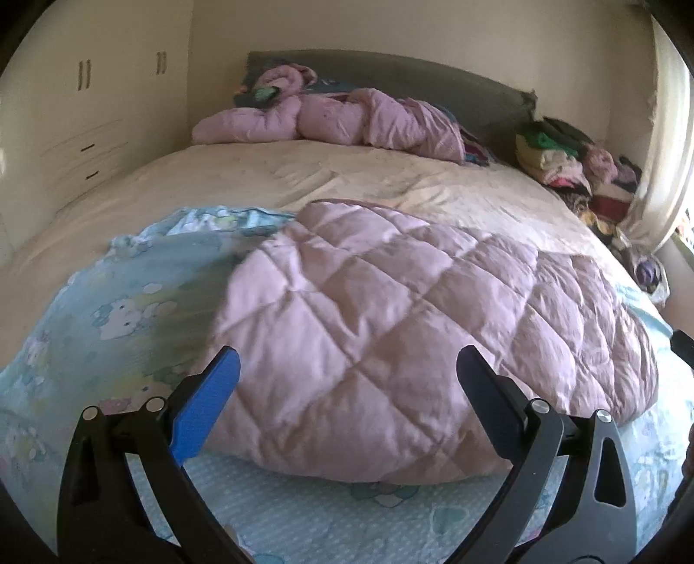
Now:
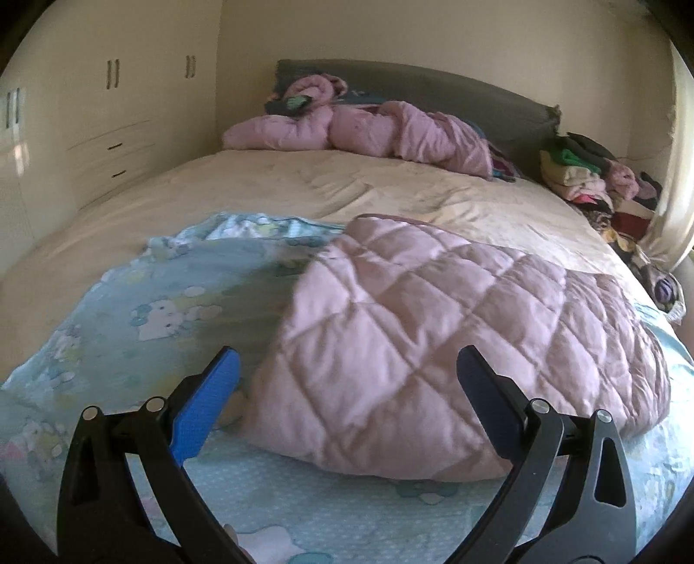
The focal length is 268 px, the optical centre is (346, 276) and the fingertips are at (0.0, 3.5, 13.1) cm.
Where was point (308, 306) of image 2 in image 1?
[242, 297]
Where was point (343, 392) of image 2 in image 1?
[273, 388]
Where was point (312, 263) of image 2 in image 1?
[253, 252]
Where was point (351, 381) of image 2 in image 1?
[281, 375]
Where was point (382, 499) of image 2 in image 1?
[333, 501]
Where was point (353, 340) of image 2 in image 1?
[285, 331]
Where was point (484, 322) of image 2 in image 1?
[436, 308]
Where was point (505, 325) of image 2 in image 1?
[461, 311]
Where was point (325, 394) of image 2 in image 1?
[256, 389]
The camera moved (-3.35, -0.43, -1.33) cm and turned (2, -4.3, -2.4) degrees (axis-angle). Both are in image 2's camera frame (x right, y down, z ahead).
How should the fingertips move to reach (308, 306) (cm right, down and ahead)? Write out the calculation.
Same point in image 1: (242, 297)
Lens distortion: too large to triangulate
Depth by eye ~ 20.2 cm
Right of the camera = (x - centre x) * depth / focal length = (308 - 346) * 20.2 / 268 = -2.9 cm
Down from the camera = (y - centre y) * depth / focal length = (306 - 276) * 20.2 / 268 = 2.3 cm
From the fingertips = (right, down, depth) - fingertips = (-2.9, 2.3, 20.2) - (0.0, 3.5, 13.1) = (-2.9, -1.2, 7.1) cm
Would closing now pinch that exact spot? no
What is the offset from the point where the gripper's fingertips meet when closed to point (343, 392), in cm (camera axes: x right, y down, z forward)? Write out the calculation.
Same point in image 1: (273, 388)
Lens distortion: too large to triangulate
Depth by eye ~ 16.2 cm
Right of the camera ~ -0.2 cm
Down from the camera ~ 7.5 cm
From the fingertips = (right, down, depth) - fingertips = (-0.2, 7.5, 16.2) - (0.0, 3.5, 13.1) = (-0.2, 4.0, 3.1) cm
Would closing now pinch that exact spot? no
